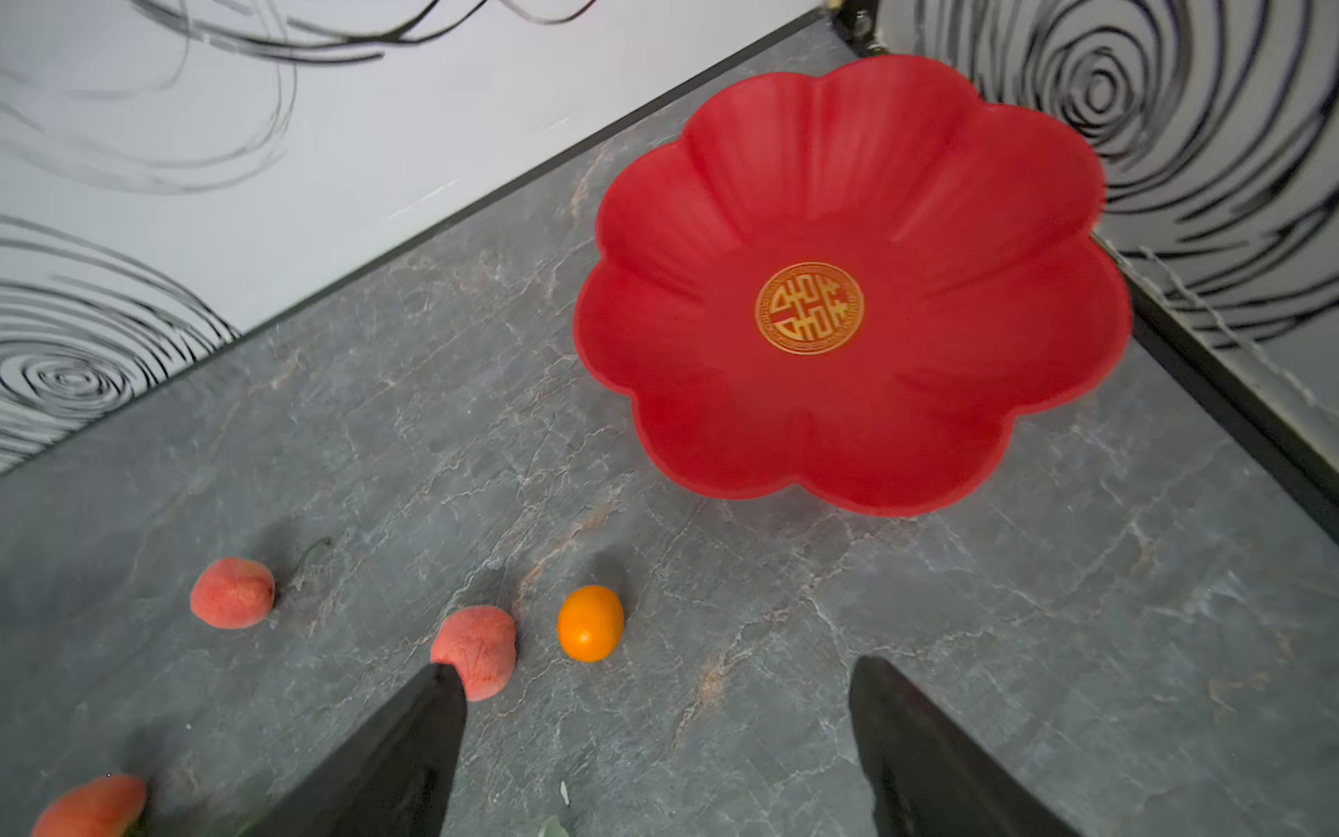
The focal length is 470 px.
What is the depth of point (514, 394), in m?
0.32
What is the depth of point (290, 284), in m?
0.43
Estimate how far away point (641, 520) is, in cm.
26.3
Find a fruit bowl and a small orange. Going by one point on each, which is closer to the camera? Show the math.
Fruit bowl: at (724, 203), depth ≈ 30.4 cm
Small orange: at (590, 623), depth ≈ 22.2 cm
Compare the depths: 22.2 < 30.4
Closer: small orange
